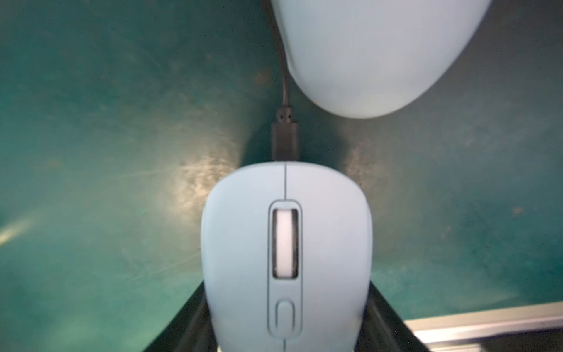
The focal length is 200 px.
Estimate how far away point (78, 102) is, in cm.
8.2
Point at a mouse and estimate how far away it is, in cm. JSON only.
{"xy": [288, 232], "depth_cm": 6.7}
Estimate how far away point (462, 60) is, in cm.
7.5
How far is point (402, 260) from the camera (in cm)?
10.6
